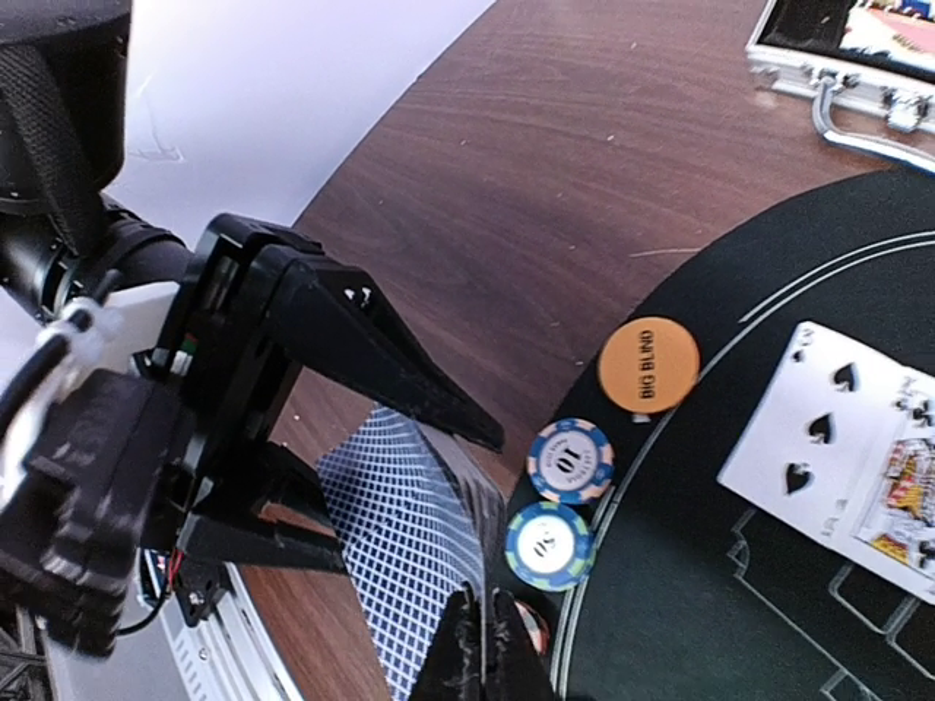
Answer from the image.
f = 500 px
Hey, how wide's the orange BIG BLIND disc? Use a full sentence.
The span of the orange BIG BLIND disc from edge to edge is 4.9 centimetres.
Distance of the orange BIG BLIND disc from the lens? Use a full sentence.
Relative to the camera, the orange BIG BLIND disc sits at a depth of 22.5 centimetres.
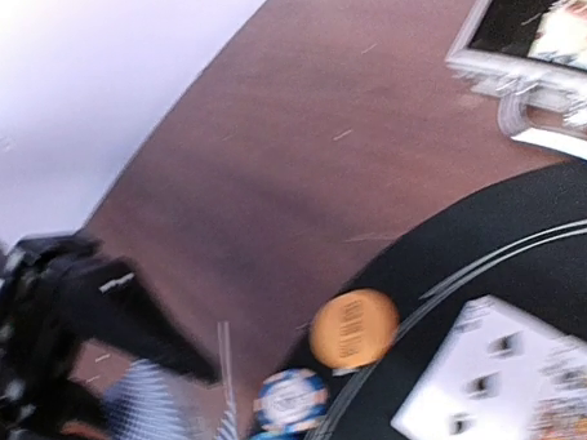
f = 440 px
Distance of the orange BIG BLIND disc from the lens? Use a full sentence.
Relative to the camera, the orange BIG BLIND disc sits at a depth of 26.1 centimetres.
